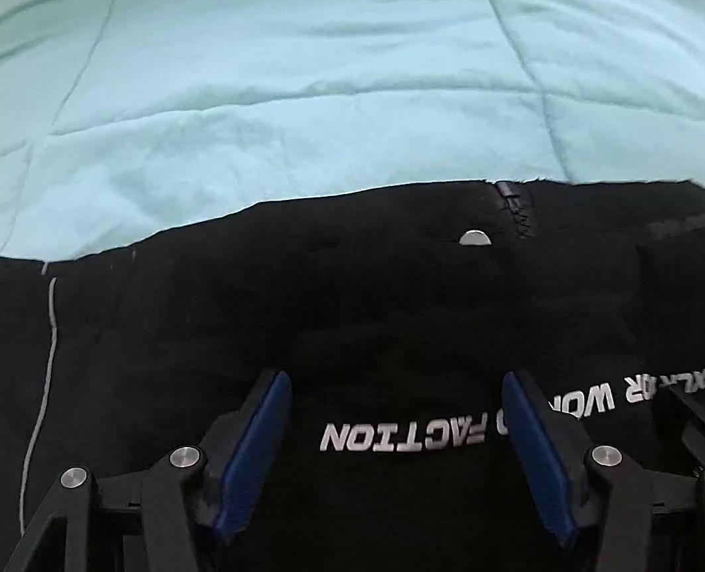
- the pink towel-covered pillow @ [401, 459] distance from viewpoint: No pink towel-covered pillow in view.
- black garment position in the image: [342, 310]
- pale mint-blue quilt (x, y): [302, 78]
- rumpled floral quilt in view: No.
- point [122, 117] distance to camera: 223 mm.
